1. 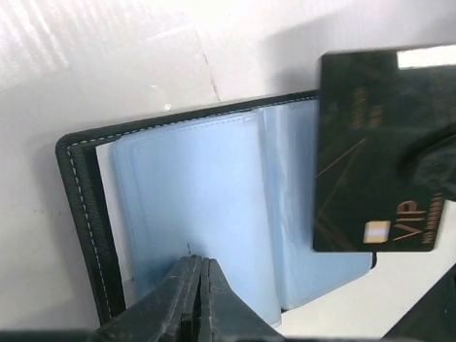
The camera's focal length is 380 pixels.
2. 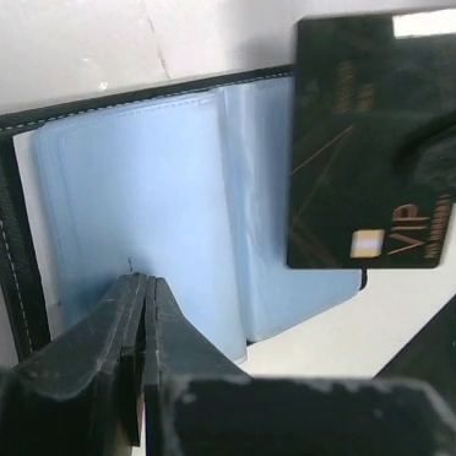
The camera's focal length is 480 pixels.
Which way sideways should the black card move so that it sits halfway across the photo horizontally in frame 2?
Left
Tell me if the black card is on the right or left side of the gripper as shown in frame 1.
Right
